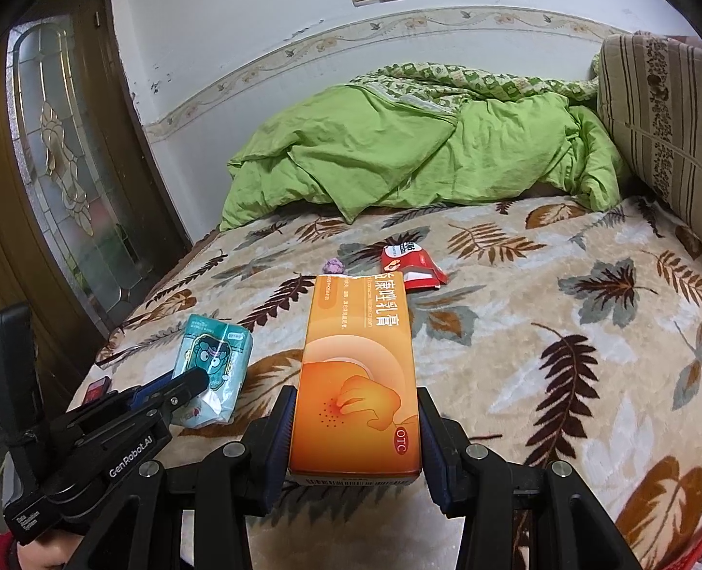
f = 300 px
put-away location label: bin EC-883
Camera-to-point [391, 304] range? Answer in cm.
13.6
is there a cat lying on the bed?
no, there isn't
From the camera's point of view, is the long orange medicine box at [358, 368] more than 26 cm away? (Y/N)
N
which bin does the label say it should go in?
it should go in bin EC-883.
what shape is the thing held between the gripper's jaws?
a long rectangular box
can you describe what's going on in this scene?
a black gripper is holding an orange box with chinese writing over a bed with a leaf-patterned cover. a blue packet and a red packet lie on the bed, with a bunched-up green blanket and a striped cushion or headboard at the back. there's a dark door with decorative glass on the left.
how far is point [112, 301] from the long orange medicine box at [358, 368] in real life
Answer in cm.
108.3
i need the depth for point [479, 348]
Answer in cm.
26.2
